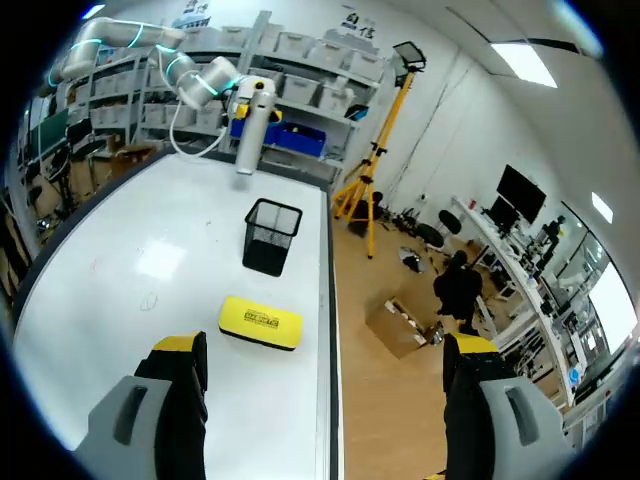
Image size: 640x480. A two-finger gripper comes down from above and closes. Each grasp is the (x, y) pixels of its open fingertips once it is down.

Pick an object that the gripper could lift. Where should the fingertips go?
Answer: [[260, 356], [269, 303]]

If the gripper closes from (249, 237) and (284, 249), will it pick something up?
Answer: No

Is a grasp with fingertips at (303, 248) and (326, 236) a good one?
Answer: No

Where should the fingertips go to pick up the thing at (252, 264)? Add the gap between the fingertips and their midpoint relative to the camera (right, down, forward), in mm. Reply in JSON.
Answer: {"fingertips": [[244, 225], [298, 240]], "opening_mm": 90, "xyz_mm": [-86, -18, 323]}

